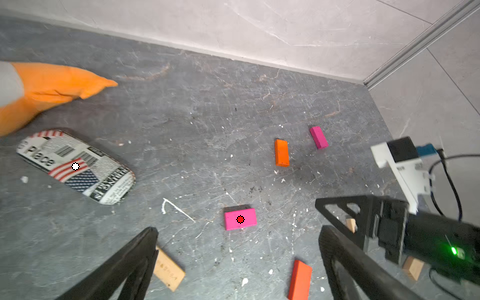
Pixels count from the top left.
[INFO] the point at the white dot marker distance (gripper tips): 29 centimeters.
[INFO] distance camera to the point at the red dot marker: 31 centimeters.
